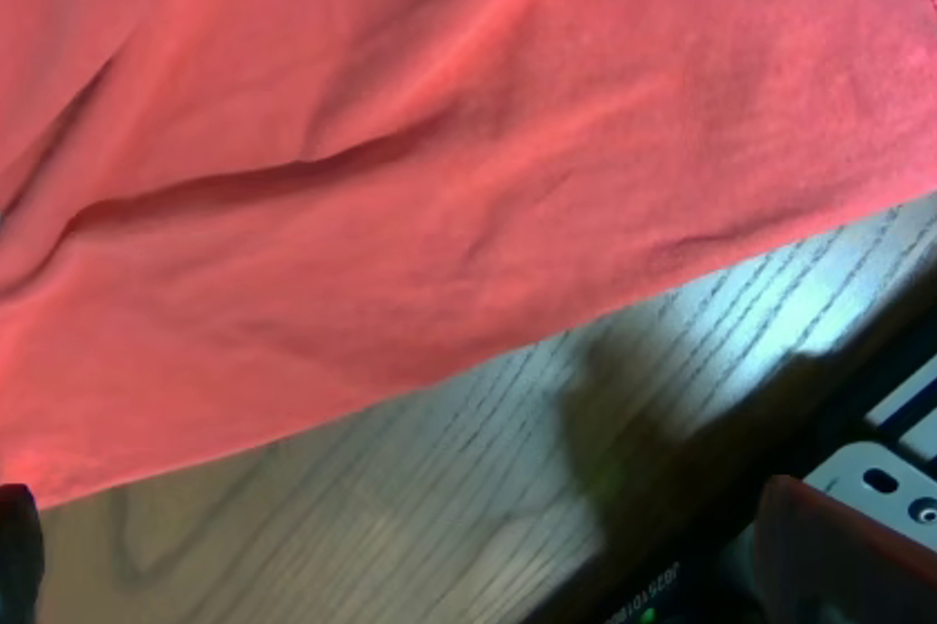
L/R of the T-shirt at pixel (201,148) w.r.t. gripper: Left.
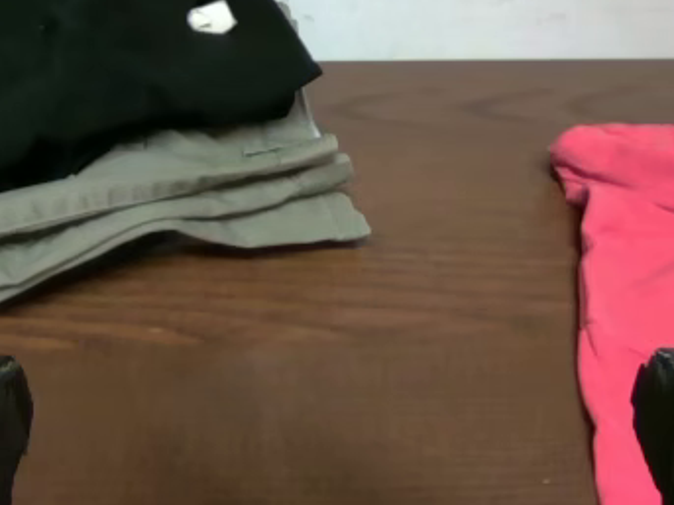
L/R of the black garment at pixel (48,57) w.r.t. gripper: Left.
